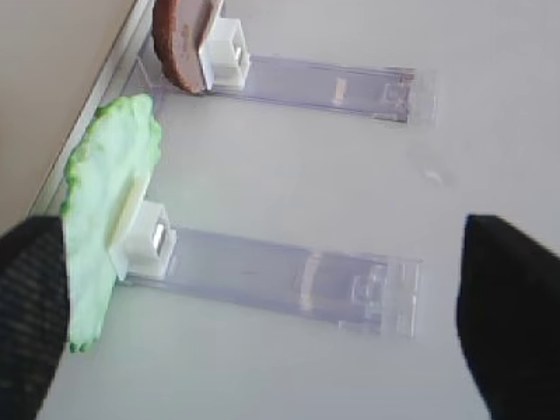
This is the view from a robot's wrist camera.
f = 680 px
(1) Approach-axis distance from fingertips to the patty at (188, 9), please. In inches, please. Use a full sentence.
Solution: Only counting the approach direction, the patty at (188, 9) is forward of the fingertip plane by 10.2 in.
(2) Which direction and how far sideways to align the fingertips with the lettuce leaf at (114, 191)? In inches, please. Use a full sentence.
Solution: Taken left-right from the claw, the lettuce leaf at (114, 191) is located 2.6 in left.
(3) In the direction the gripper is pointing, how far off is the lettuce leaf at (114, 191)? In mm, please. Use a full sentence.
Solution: In the gripper's forward direction, the gap from the tips to the lettuce leaf at (114, 191) measures 167 mm.
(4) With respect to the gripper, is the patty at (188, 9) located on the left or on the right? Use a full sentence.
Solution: Relative to the end effector, the patty at (188, 9) falls on the left.
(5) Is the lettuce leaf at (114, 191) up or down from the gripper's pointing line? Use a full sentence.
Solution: In gripper coordinates, the vertical direction toward the lettuce leaf at (114, 191) is down.
